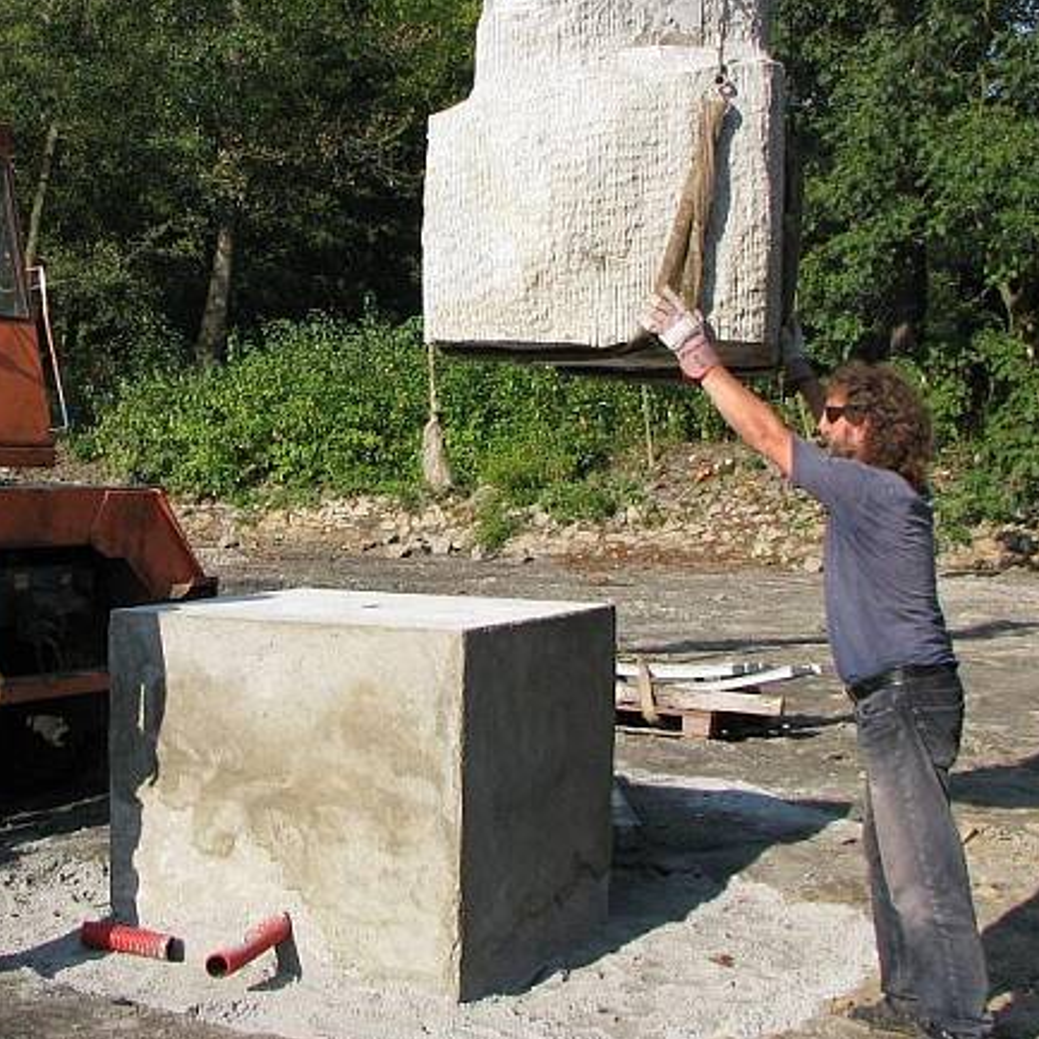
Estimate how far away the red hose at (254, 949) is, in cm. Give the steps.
Endpoints: (205, 972), (292, 922)
True span ~ 27.6 cm
Span in the image = sqrt((292 - 205)**2 + (972 - 922)**2) = 100 px
Focal length ~ 1720 px
Distance = focal length * true span / span in the image = 1720 * 27.6 / 100 = 474.7 cm
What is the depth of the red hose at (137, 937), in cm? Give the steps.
Endpoints: (79, 930), (184, 948)
True span ~ 31.3 cm
Span in the image = sqrt((184 - 79)**2 + (948 - 930)**2) = 107 px
Distance = focal length * true span / span in the image = 1720 * 31.3 / 107 = 503.1 cm
